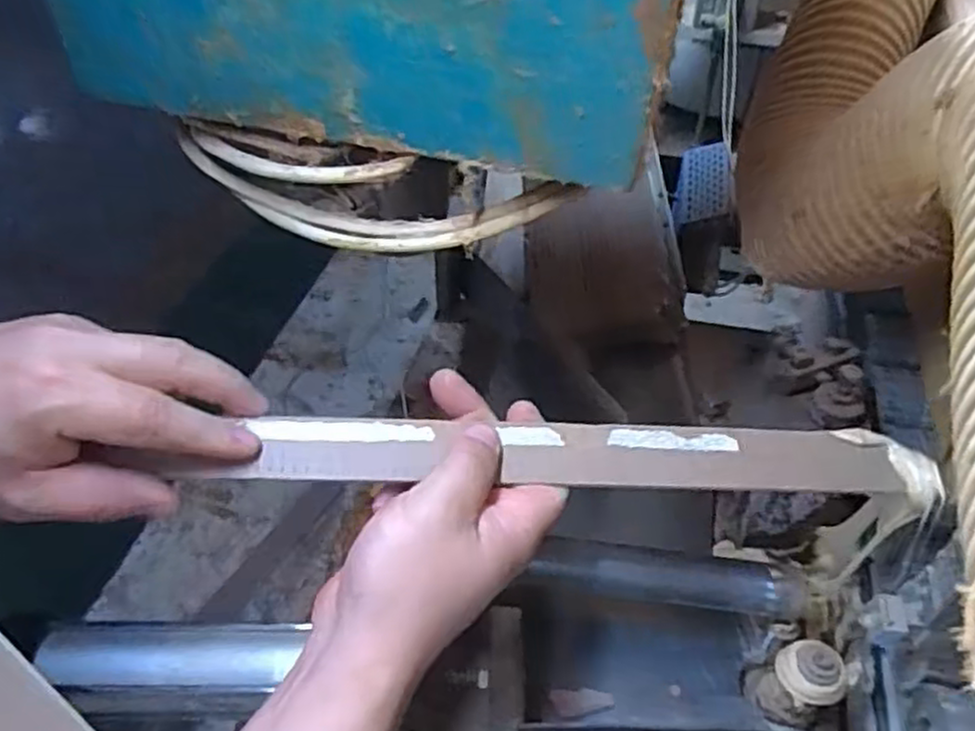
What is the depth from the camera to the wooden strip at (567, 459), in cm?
37.2
